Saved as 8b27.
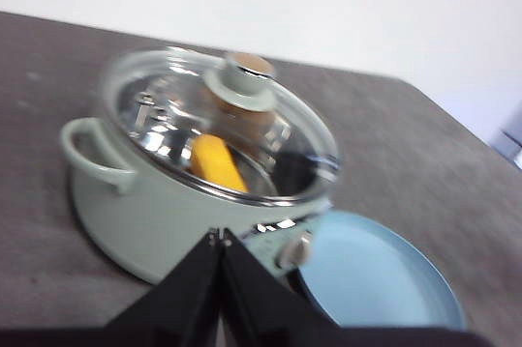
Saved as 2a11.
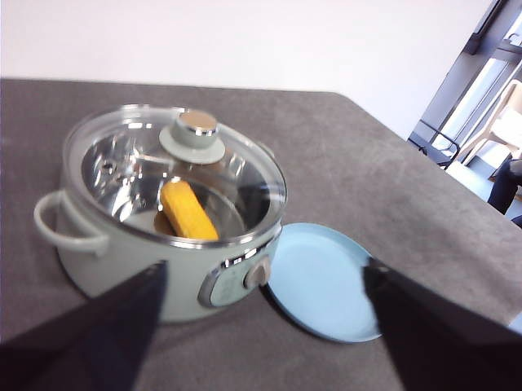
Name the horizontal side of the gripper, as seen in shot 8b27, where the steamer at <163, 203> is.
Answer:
Left
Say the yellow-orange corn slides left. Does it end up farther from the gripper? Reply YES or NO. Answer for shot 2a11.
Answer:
YES
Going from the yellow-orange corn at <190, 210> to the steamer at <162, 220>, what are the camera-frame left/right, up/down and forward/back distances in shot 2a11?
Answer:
Left 1.7 inches / down 0.6 inches / forward 1.2 inches
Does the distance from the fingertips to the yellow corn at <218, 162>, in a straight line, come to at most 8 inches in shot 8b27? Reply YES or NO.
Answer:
NO
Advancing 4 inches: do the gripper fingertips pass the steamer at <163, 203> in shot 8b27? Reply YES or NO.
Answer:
NO
